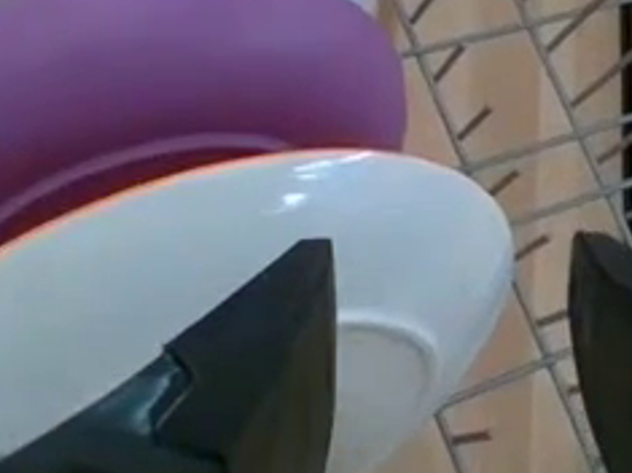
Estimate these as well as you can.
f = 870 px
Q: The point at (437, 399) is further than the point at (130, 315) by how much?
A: About 3.3 inches.
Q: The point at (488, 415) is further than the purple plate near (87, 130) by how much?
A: About 8.5 inches.
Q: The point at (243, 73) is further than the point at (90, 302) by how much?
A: About 1.3 inches.
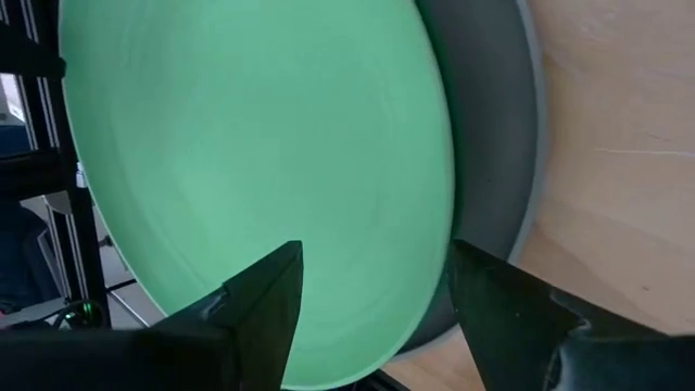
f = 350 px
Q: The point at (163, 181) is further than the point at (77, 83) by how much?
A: About 1.3 inches.
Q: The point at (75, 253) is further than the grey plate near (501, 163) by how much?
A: About 9.9 inches.
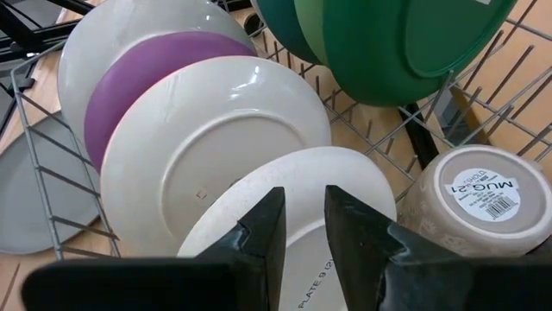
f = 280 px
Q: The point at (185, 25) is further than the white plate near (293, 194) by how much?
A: About 4.0 inches.
